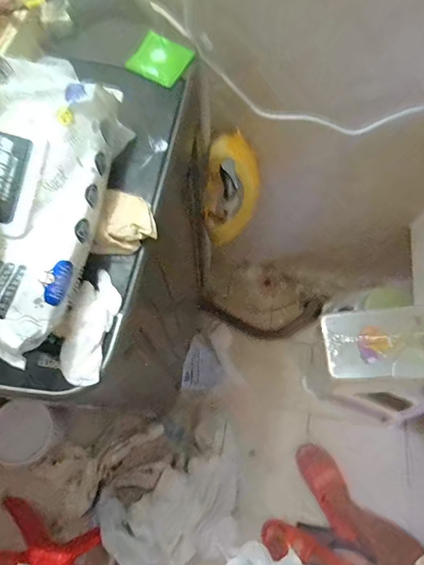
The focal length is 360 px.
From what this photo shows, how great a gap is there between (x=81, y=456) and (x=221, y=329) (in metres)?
0.557

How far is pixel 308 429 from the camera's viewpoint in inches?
45.08

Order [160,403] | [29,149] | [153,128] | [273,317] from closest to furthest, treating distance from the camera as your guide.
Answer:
[29,149], [153,128], [160,403], [273,317]

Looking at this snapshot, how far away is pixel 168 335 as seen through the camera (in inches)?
45.58

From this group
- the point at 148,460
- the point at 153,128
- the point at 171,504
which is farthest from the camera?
the point at 148,460

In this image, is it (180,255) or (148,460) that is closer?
(148,460)

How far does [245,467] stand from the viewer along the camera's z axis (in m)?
1.052

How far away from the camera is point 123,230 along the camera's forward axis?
0.370m

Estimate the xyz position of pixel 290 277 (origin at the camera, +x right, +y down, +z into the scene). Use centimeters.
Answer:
(28.9, -1.7, 132.1)

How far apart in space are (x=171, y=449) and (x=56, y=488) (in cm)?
33.9

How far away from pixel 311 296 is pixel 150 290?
0.584 meters

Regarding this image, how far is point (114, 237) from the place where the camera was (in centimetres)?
37.0

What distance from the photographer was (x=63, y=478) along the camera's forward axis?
3.361 feet

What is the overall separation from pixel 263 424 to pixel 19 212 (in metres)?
1.007

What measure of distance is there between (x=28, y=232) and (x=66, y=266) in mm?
47

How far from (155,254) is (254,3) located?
2.401 feet

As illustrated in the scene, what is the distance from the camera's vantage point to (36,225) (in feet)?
1.072

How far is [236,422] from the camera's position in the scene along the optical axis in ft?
3.615

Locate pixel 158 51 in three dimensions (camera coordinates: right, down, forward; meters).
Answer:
(-0.067, -0.291, 0.452)

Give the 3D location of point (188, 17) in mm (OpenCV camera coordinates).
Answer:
(-32, -366, 498)

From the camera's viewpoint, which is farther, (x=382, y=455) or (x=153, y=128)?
(x=382, y=455)

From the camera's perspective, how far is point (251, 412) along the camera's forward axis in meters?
1.127

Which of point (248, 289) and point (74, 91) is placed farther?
point (248, 289)
